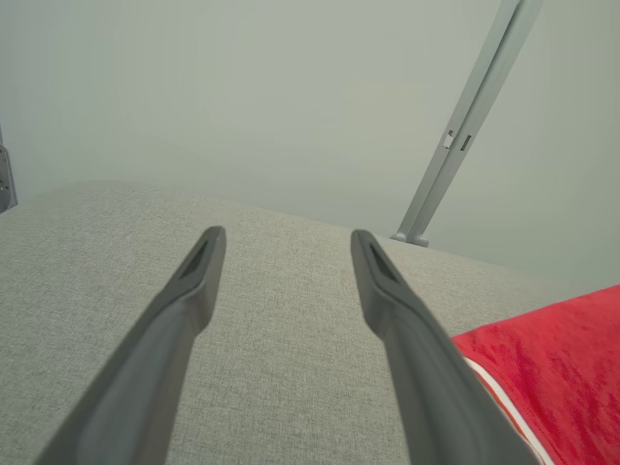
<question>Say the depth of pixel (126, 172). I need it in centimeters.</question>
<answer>Close to 64.6 centimeters.</answer>
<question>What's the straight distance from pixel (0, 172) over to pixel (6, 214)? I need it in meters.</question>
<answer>~0.485 meters</answer>
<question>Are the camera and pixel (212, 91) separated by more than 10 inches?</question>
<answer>yes</answer>
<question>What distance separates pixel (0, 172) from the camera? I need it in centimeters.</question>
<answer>Roughly 61.1 centimeters.</answer>
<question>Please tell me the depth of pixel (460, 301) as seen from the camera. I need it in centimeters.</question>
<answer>Looks like 35.9 centimeters.</answer>
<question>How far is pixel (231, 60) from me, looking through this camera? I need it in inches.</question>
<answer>22.0 inches, roughly.</answer>
